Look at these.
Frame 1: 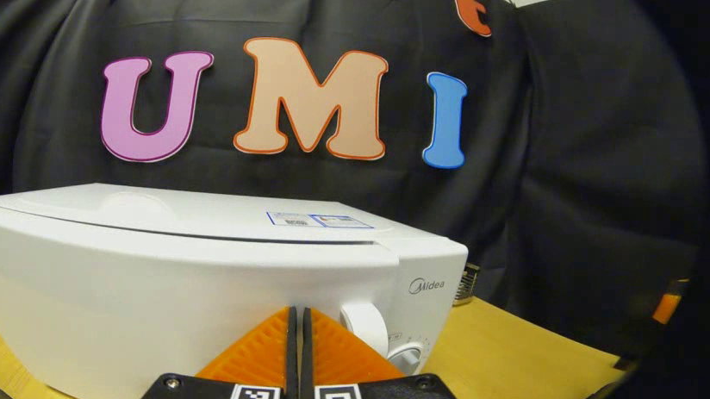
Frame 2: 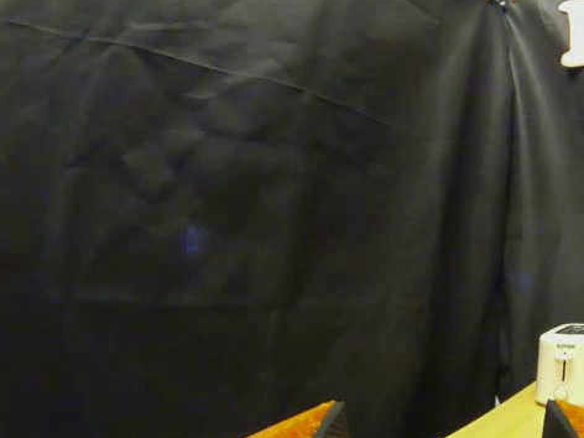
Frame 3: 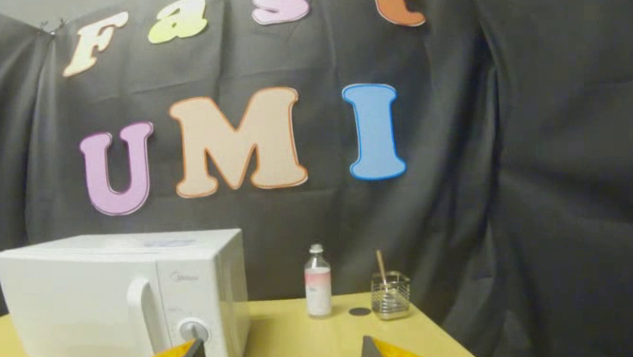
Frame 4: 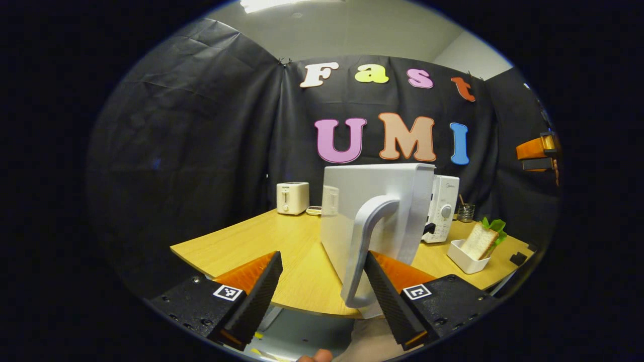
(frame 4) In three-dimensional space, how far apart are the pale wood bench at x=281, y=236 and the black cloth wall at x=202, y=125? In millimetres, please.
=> 593 millimetres
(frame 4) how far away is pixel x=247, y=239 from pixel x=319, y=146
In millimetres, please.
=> 703 millimetres
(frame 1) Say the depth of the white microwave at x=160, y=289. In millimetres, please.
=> 109 millimetres
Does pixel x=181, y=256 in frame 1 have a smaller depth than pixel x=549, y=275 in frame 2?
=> yes
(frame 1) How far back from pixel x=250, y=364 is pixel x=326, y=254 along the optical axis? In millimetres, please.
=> 64 millimetres
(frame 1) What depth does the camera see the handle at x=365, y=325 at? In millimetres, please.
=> 137 millimetres
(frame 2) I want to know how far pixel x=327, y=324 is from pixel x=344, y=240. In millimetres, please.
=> 152 millimetres
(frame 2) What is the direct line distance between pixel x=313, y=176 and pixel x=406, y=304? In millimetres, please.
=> 308 millimetres
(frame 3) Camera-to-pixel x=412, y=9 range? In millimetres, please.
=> 925 millimetres
